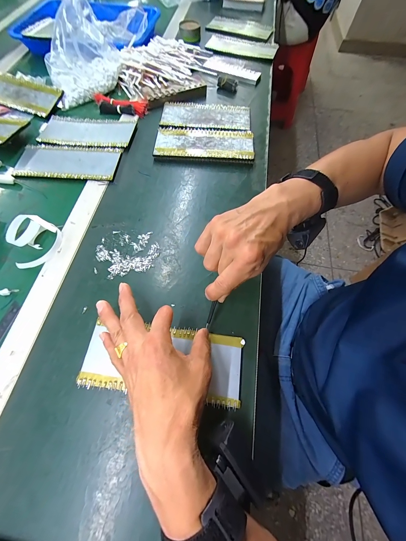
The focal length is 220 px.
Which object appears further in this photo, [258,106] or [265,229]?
[258,106]

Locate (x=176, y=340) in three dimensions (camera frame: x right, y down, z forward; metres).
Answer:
(-0.036, 0.094, 0.292)

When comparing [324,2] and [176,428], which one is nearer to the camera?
[176,428]

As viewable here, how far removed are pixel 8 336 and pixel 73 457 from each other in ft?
0.588

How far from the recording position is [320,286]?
474 mm

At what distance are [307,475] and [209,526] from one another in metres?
0.331

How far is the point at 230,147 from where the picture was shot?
43.7 centimetres

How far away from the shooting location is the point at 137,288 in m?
0.327

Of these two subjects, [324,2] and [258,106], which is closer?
[258,106]

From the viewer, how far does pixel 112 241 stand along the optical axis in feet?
1.184

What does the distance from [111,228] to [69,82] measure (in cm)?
42.6

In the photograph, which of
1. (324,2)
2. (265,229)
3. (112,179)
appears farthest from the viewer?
(324,2)

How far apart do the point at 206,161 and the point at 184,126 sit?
0.114 m

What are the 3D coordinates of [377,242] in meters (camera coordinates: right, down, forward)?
(0.989, -0.156, 1.230)

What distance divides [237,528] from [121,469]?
137 mm

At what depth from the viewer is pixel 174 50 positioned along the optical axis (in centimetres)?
54.8

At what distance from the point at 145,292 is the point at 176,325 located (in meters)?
0.070

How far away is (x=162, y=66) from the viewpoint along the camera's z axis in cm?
51.7

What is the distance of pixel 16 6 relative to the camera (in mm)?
1052

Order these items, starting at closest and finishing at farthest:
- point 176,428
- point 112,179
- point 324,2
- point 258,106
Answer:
point 176,428 < point 112,179 < point 258,106 < point 324,2

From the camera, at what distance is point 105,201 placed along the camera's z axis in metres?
0.397

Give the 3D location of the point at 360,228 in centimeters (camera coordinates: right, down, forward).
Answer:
(93.1, -24.7, 128.4)

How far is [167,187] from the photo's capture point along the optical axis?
41.3 cm
